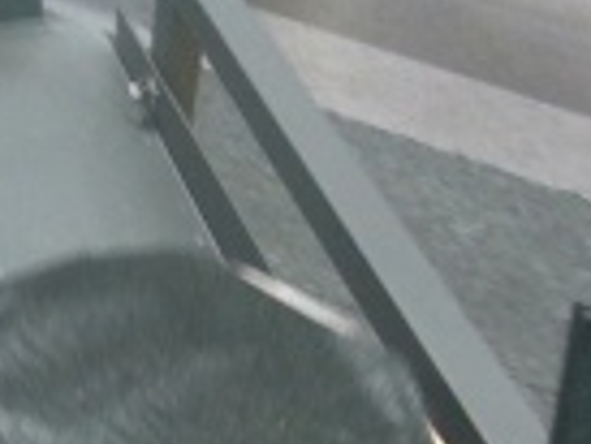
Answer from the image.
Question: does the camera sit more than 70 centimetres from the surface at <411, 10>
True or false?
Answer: True.

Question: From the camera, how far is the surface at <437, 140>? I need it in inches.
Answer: 61.2 inches.

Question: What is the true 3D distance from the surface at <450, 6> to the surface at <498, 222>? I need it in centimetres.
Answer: 56.9 centimetres.

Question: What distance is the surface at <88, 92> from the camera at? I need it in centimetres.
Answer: 29.1 centimetres.

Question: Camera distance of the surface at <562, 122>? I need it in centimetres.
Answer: 163.4 centimetres.

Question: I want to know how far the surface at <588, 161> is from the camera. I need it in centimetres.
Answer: 157.1 centimetres.

